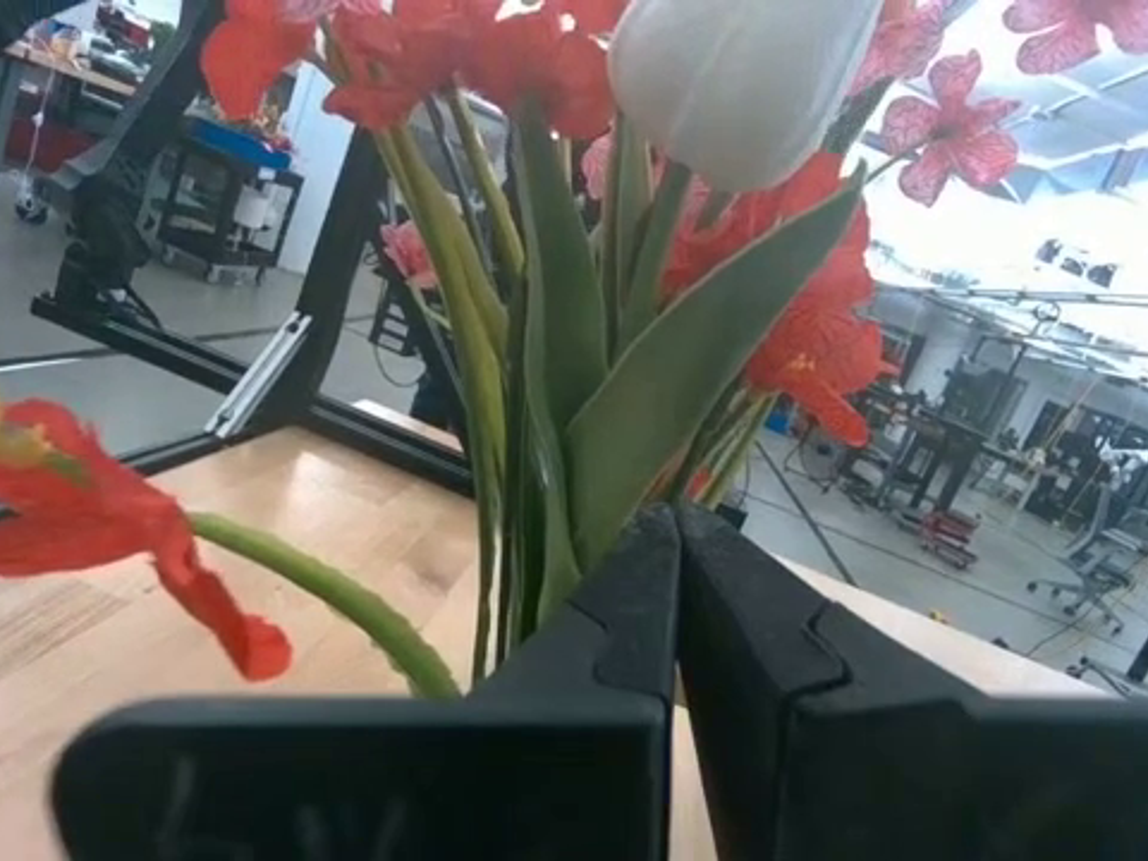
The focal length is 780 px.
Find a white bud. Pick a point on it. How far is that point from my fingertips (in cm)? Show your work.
Where the fingertips would meet: pixel (670, 556), depth ≈ 10.9 cm
White bud: pixel (742, 84), depth ≈ 10.0 cm
Forward = object depth - fingertip depth = 10.0 - 10.9 = -0.9 cm
Right of the fingertips ≈ 0.9 cm
Down from the fingertips ≈ -6.3 cm
Straight-line distance = √(forward² + right² + down²) = √((-0.9)² + 0.9² + (-6.3)²) = 6.4 cm
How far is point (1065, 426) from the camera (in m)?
4.303
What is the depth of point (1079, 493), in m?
4.274
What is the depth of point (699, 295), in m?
0.112
